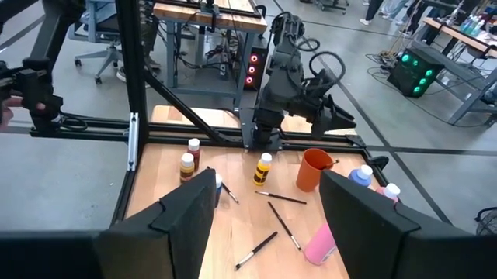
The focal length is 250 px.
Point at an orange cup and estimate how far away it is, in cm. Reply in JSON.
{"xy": [316, 162], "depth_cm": 70.1}
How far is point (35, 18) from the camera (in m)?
3.022
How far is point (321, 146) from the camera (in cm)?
85.7
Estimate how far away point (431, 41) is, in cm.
343.3
